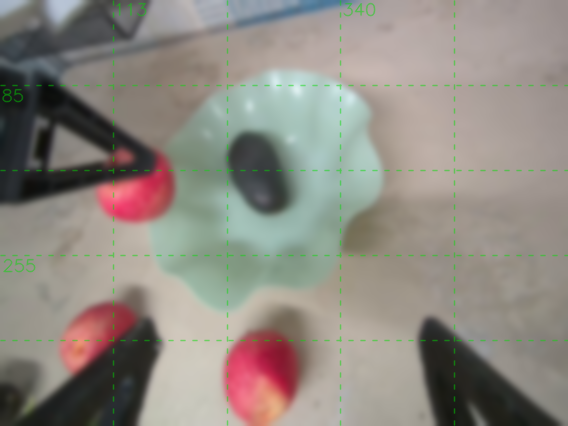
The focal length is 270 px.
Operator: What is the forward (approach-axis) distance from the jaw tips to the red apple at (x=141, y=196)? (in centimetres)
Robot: About 10.9 cm
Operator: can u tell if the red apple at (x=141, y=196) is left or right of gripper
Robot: Left
